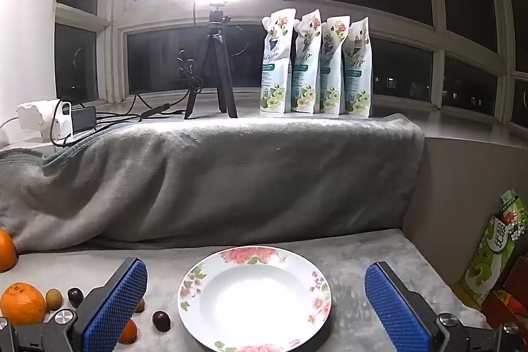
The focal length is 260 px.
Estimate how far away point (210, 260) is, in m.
0.346
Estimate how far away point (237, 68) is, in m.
1.067
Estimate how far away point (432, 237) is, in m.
0.488
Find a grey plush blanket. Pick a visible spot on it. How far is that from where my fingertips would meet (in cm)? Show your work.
Where the fingertips would meet: at (256, 259), depth: about 12.9 cm
Grey plush blanket: at (246, 180), depth: about 38.3 cm
Ahead = object depth - fingertip depth = 38.3 - 12.9 = 25.4 cm
Right of the fingertips: about -1.2 cm
Down from the fingertips: about -4.5 cm
Distance = sqrt(ahead^2 + right^2 + down^2) = sqrt(25.4^2 + (-1.2)^2 + (-4.5)^2) = 25.8 cm
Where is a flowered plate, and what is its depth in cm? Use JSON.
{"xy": [255, 302], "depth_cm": 30.7}
